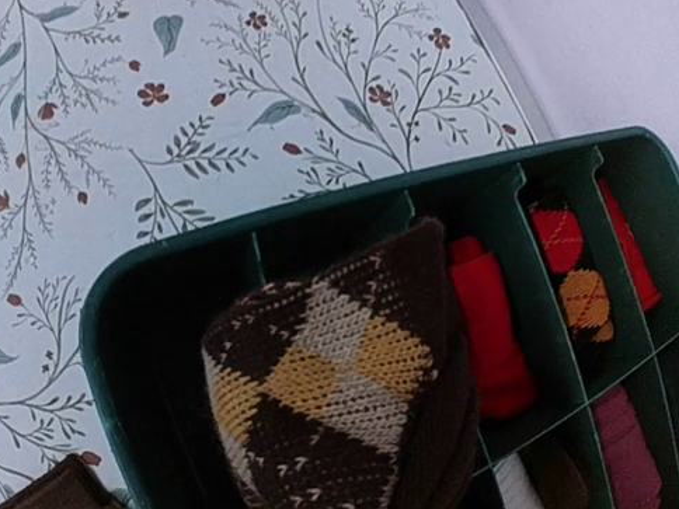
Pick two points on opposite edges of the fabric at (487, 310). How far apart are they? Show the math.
Actual span ≈ 8.6 cm
Edge pixels: (471, 237), (512, 415)
Apparent span = √((512 − 471)² + (415 − 237)²) = 183 px
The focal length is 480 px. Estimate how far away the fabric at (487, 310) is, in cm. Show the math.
Distance = focal length × actual span ÷ apparent span = 480 × 8.6 ÷ 183 = 22.6 cm
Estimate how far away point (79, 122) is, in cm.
21.8
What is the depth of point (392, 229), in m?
0.190
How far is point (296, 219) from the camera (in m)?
0.158
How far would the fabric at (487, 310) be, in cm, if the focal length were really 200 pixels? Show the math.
Distance = focal length × actual span ÷ apparent span = 200 × 8.6 ÷ 183 = 9.4 cm
